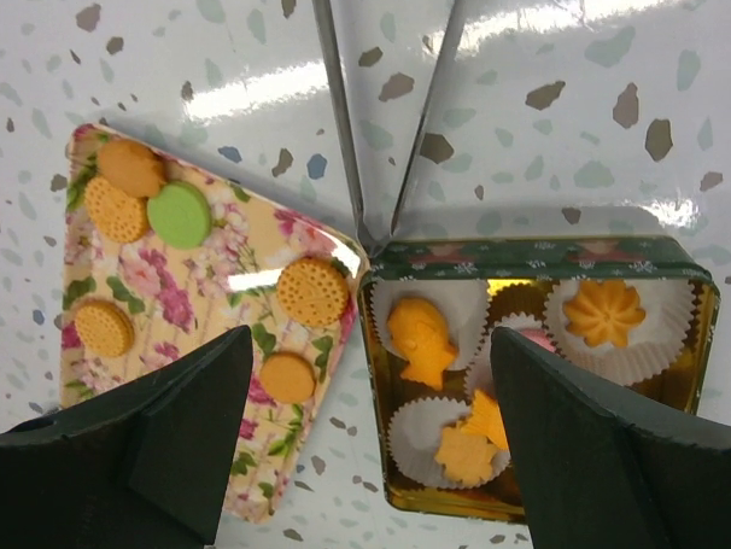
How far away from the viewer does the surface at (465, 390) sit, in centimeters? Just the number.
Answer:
29.9
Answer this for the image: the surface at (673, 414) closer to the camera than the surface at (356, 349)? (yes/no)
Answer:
Yes
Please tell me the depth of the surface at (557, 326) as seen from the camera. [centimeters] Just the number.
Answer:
25.3
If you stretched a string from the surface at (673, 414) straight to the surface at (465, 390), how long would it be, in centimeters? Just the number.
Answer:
22.6
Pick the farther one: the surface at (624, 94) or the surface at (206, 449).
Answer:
surface at (624, 94)
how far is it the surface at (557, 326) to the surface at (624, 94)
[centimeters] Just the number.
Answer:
12.1
